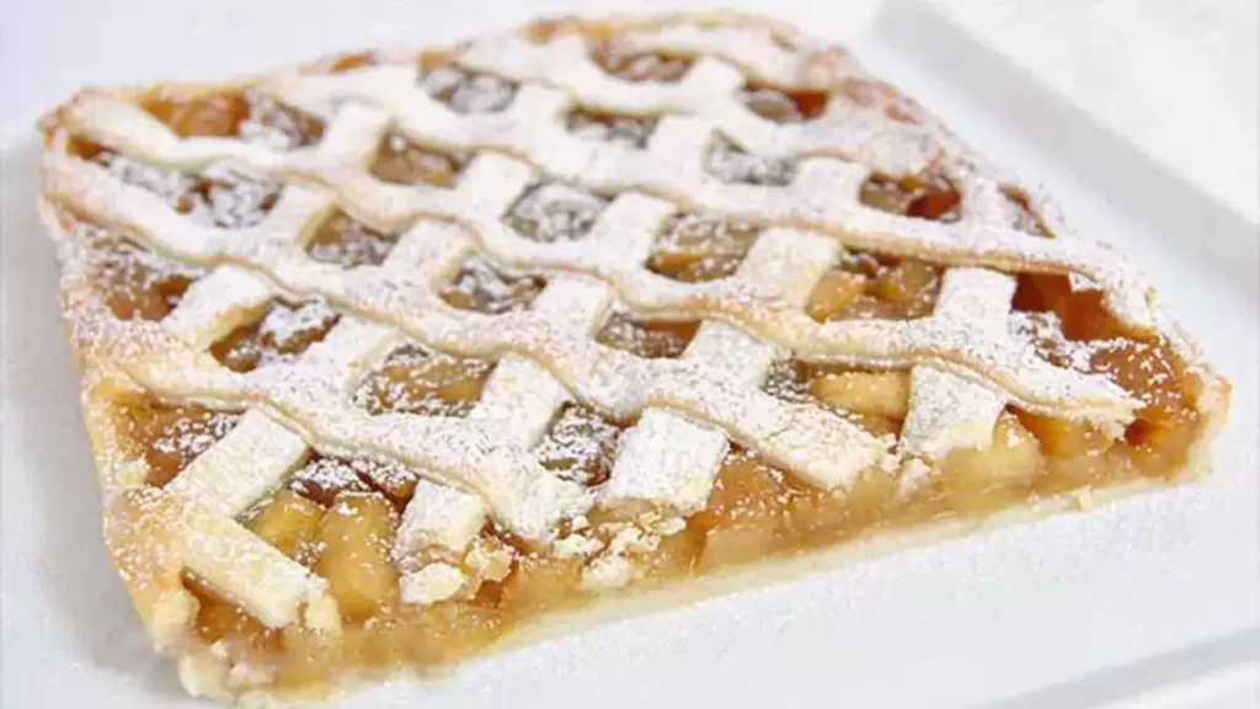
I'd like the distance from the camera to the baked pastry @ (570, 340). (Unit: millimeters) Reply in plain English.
The camera sees the baked pastry @ (570, 340) at a depth of 393 mm.
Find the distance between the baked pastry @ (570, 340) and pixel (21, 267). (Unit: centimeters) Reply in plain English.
The estimated distance from pixel (21, 267) to the baked pastry @ (570, 340) is 13.4 cm.
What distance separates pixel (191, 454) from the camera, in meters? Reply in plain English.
In this image, the depth of pixel (191, 454) is roughly 0.379 m.
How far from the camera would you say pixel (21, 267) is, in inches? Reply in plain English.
The depth of pixel (21, 267) is 17.9 in.
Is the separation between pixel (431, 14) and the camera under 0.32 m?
nope
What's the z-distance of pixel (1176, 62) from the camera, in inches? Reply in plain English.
The distance from the camera to pixel (1176, 62) is 22.2 in.
